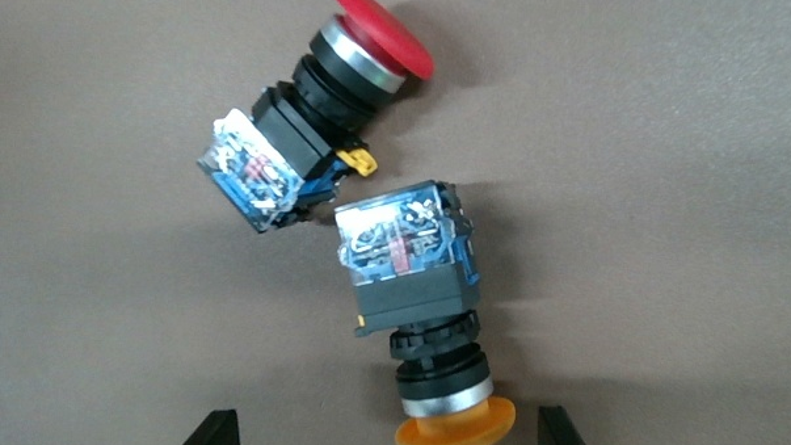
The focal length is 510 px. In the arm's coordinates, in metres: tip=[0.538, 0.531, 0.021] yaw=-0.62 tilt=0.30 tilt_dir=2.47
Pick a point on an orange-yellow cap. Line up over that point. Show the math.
Orange-yellow cap: at (455, 435)
Spot straight below the gripper: (390, 417)
Error right in the image ≈ 0.024 m
Error up in the image ≈ 0.001 m
Image right, in the arm's axes = (cos(yaw), sin(yaw)) = (cos(-0.62), sin(-0.62)) = (0.814, -0.581)
Image up, in the arm's axes = (-sin(yaw), cos(yaw)) = (0.581, 0.814)
Move = error right · image right + error up · image up = 0.024 · (0.814, -0.581) + 0.001 · (0.581, 0.814) = (0.020, -0.013) m
New position = tip + move = (0.538, 0.531) + (0.020, -0.013) = (0.558, 0.518) m
Distance to move = √(0.020² + (-0.013)²) = 0.024 m
Lined up already (within 0.02 m)? 0.024 ≥ 0.02, so no
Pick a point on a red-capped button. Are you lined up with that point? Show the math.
Red-capped button: at (381, 33)
Spot straight below the gripper: (390, 417)
Error right in the image ≈ 0.005 m
Error up in the image ≈ 0.115 m
Image right, in the arm's axes = (cos(yaw), sin(yaw)) = (cos(-0.62), sin(-0.62)) = (0.814, -0.581)
Image up, in the arm's axes = (-sin(yaw), cos(yaw)) = (0.581, 0.814)
Move = error right · image right + error up · image up = 0.005 · (0.814, -0.581) + 0.115 · (0.581, 0.814) = (0.071, 0.091) m
New position = tip + move = (0.538, 0.531) + (0.071, 0.091) = (0.609, 0.622) m
Distance to move = √(0.071² + 0.091²) = 0.115 m
Lined up (within 0.02 m)? 0.115 ≥ 0.02, so no
